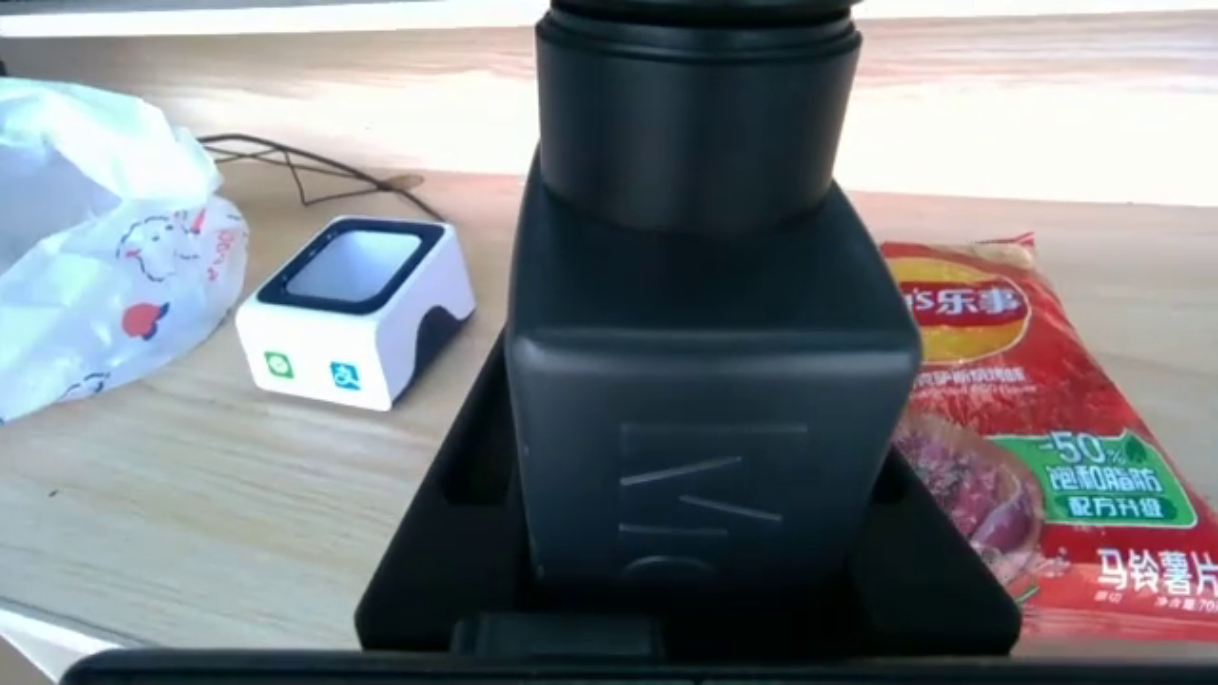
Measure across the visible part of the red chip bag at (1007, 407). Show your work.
Physical size ≈ 19.1 cm
Opposite edges: (899, 244), (1159, 638)
Size in pixels = √((1159 − 899)² + (638 − 244)²) = 472 px
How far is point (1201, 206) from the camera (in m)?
0.468
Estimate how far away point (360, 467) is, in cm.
32.2
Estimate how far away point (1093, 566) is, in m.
0.198
